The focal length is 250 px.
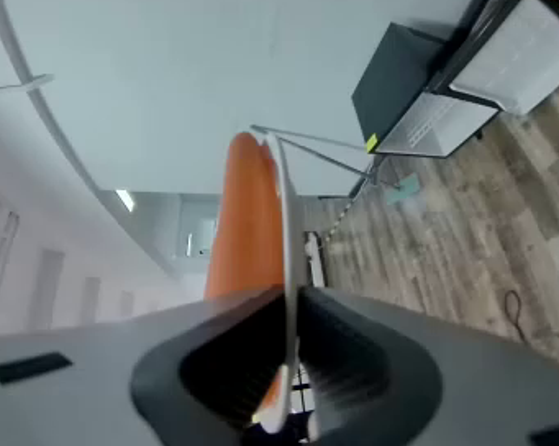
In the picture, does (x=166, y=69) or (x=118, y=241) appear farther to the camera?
(x=118, y=241)

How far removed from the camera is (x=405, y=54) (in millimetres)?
595

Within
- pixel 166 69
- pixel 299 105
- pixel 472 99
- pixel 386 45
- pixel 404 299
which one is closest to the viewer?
pixel 472 99

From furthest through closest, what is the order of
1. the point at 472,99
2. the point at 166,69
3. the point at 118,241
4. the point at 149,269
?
the point at 149,269, the point at 118,241, the point at 166,69, the point at 472,99

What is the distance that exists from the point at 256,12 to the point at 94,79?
0.785 meters

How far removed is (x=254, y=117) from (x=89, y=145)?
3.309ft

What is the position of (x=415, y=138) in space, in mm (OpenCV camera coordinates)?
(575, -333, 904)

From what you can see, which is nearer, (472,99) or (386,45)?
(472,99)

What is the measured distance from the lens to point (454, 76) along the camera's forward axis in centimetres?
46.1

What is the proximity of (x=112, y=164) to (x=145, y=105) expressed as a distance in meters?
0.605

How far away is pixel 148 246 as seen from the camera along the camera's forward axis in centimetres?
297.4

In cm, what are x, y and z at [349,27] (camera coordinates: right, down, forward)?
(26.5, -72.5, 71.2)

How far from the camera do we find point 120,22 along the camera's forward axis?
62.6 cm

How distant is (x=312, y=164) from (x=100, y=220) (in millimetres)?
1907

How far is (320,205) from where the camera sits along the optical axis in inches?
116.48

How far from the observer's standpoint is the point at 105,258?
3018 mm

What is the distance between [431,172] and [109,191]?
2.303 metres

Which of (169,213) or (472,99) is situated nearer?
(472,99)

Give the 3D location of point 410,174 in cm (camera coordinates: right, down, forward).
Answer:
(75.9, -25.3, 129.8)

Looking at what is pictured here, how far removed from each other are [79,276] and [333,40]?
17.260ft

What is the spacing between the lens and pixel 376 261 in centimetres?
174.9

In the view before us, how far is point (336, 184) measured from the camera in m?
1.800

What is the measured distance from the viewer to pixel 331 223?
2617 millimetres
